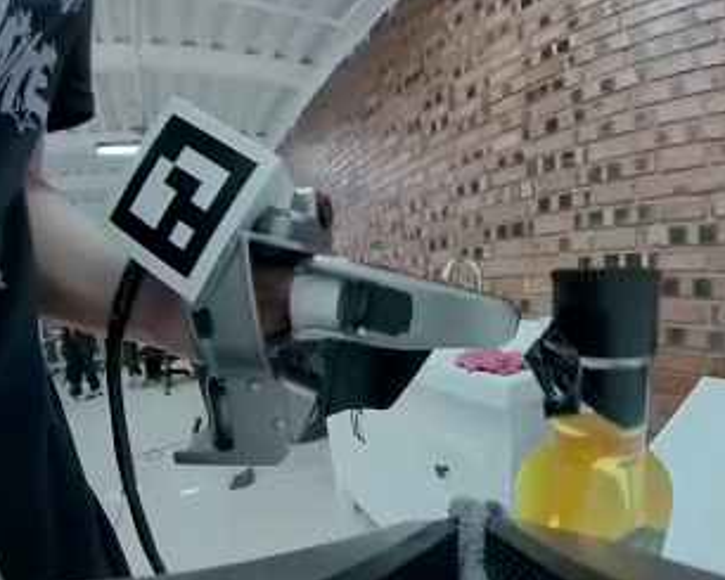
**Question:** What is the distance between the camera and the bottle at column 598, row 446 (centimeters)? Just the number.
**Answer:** 8.4

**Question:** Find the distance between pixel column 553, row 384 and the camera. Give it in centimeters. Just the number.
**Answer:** 9.2

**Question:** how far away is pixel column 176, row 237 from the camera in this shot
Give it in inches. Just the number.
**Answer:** 5.3

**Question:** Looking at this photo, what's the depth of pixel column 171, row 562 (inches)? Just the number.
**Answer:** 46.8

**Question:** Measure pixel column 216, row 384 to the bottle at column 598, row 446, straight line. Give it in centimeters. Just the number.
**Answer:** 15.3

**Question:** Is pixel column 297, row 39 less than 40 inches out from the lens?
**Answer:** No

